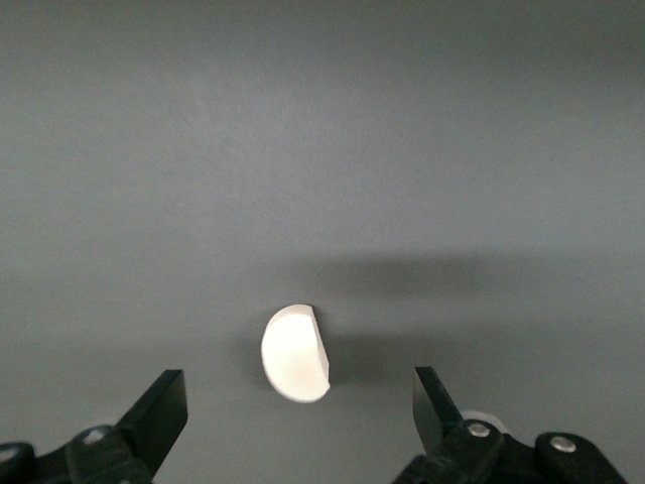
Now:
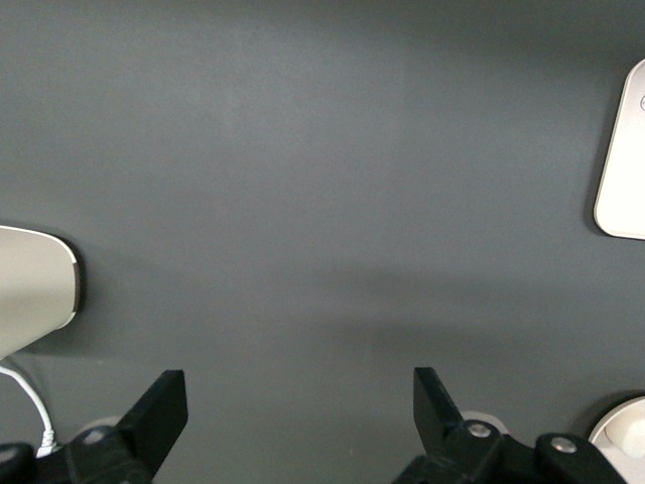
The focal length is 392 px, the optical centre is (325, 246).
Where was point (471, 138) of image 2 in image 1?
[609, 213]
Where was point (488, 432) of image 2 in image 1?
on the gripper
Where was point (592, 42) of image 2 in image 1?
out of view
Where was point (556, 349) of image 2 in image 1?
out of view
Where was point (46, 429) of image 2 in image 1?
out of view
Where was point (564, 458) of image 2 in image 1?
on the gripper
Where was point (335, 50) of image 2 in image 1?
[364, 99]
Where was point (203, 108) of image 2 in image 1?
[152, 220]
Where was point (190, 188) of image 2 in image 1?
[147, 352]
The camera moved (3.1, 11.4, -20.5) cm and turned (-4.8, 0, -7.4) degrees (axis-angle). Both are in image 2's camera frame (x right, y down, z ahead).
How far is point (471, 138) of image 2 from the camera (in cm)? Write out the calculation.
In image 1: (609, 213)
Lens distortion: small
With the camera's turn undone = (609, 213) rotated by (4.8, 0, 7.4) degrees = (615, 217)
Parallax in x = 615 - 471 = 144 px
Pixels from centre = 615 - 325 = 290 px
Depth = (focal length * move right - pixels from centre * move ahead) / parallax = (392 * 3.1 - 290 * (-20.5)) / 144 = (1215.2 - (-5945)) / 144 = 7160.2 / 144 = 49.7 cm
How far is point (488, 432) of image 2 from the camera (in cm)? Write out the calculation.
In image 1: it moves with the camera, so can't triangulate
Depth: about 10.3 cm
